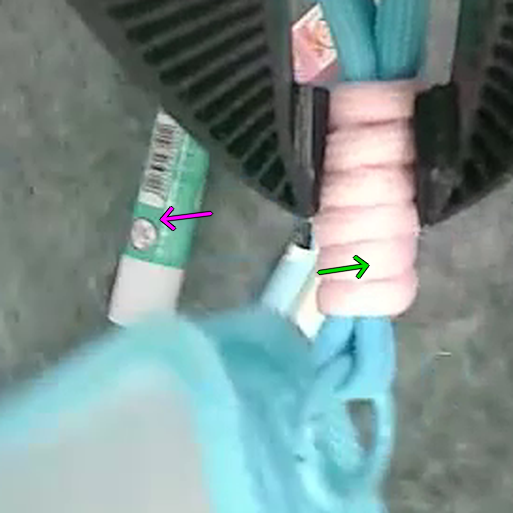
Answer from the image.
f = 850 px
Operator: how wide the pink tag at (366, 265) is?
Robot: 1.5 cm
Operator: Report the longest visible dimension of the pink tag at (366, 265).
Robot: 3.6 cm
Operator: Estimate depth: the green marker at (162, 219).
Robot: 27.8 cm
